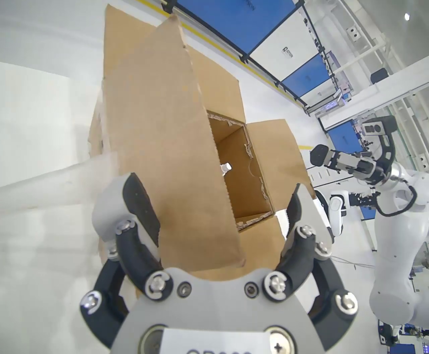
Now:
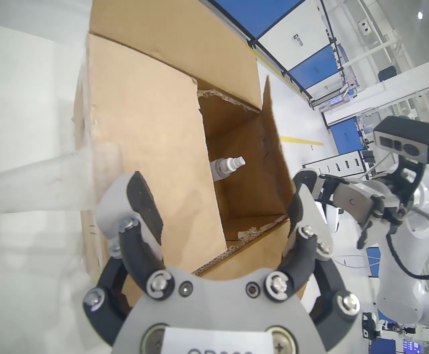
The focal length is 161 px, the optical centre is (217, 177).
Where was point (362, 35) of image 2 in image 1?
[352, 41]
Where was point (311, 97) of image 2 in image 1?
[306, 104]
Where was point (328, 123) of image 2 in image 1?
[325, 128]
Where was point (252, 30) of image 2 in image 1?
[243, 47]
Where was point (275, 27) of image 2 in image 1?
[265, 42]
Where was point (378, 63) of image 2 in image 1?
[370, 66]
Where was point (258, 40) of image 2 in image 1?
[250, 55]
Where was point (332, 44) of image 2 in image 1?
[321, 53]
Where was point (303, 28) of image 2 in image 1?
[292, 41]
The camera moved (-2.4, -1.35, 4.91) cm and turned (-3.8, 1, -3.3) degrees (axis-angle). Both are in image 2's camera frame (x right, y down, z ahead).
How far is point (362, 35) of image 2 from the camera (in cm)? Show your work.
Match in image 1: (352, 41)
Lens distortion: too large to triangulate
Depth ~ 381.0 cm
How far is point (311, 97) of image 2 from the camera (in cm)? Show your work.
Match in image 1: (306, 104)
Lens distortion: small
With the camera's turn undone = (306, 104) rotated by (3.8, -1, 3.3) degrees = (310, 97)
Disparity in x = 310 - 311 = -1 px, too small to triangulate
Depth ~ 454.6 cm
